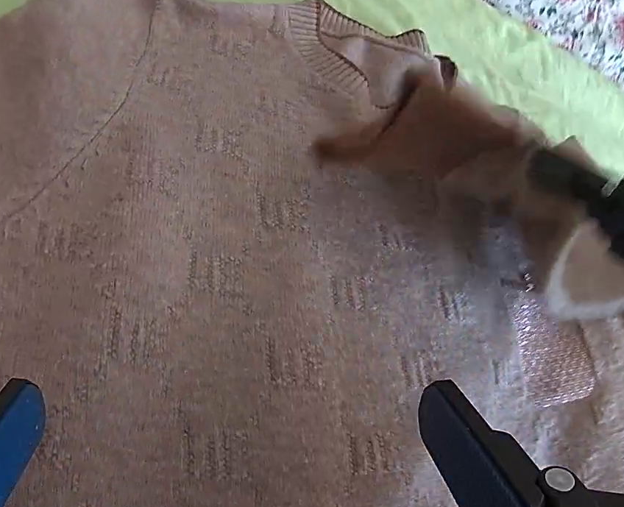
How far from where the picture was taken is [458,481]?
0.293 ft

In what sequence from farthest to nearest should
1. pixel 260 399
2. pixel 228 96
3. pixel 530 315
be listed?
pixel 530 315 > pixel 228 96 > pixel 260 399

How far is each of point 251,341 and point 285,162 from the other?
99 millimetres

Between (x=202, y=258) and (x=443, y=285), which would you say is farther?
(x=443, y=285)

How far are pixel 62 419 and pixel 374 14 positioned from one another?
1.224 ft

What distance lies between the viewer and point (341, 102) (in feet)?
0.910

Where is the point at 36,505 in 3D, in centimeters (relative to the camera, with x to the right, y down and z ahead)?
(-8.1, 7.9, 10.4)

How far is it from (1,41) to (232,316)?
19.0 cm

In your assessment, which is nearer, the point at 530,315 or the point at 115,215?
the point at 115,215

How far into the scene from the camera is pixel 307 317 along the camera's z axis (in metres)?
0.190

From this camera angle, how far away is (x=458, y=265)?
0.841 ft

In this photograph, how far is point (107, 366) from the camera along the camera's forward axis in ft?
0.455

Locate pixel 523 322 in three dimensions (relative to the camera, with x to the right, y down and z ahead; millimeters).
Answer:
(138, 43, 267)

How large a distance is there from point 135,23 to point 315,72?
120mm

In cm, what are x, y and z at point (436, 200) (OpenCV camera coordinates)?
(7.9, -3.3, 27.5)

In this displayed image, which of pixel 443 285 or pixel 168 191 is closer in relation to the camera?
pixel 168 191

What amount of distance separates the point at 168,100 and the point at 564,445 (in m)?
0.306

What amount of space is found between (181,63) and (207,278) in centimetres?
13.0

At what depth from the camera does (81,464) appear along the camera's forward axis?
0.389 ft

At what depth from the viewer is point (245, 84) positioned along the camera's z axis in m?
0.245

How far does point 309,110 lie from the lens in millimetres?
260

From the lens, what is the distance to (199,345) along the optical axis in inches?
6.39

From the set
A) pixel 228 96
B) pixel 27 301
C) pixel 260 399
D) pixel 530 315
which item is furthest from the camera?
pixel 530 315
